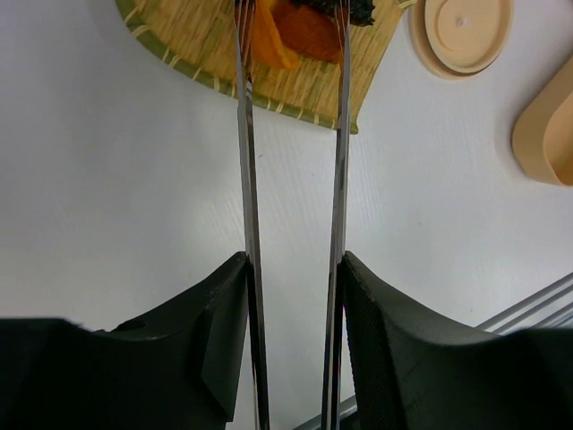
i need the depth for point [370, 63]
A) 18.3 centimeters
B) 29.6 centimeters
B) 29.6 centimeters
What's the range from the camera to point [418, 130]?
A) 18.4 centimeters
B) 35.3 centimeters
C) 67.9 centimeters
B) 35.3 centimeters
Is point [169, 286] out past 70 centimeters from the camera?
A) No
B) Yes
A) No
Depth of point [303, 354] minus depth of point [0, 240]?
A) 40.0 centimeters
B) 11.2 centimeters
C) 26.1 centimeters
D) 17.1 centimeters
B) 11.2 centimeters
